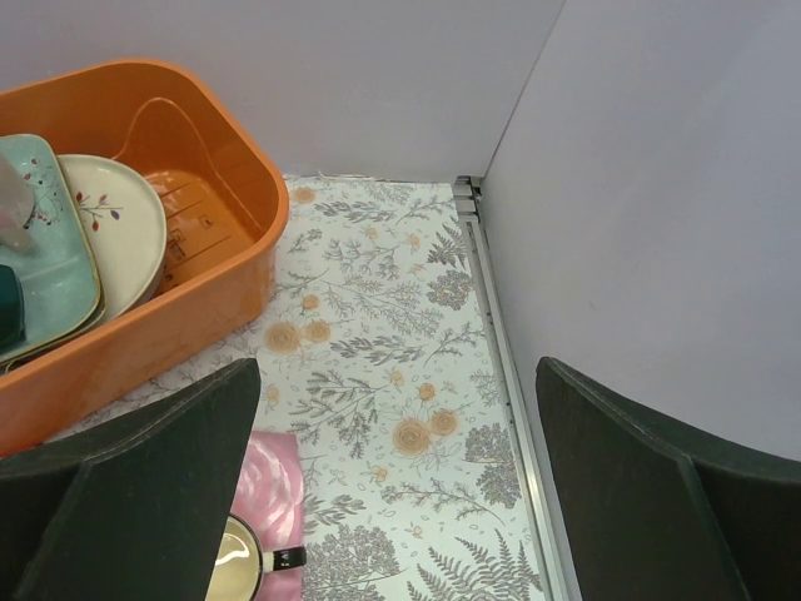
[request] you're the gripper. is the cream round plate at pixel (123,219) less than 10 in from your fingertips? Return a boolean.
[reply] False
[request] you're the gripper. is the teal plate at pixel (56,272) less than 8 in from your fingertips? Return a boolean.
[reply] False
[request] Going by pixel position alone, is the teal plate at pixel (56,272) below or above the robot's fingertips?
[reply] Above
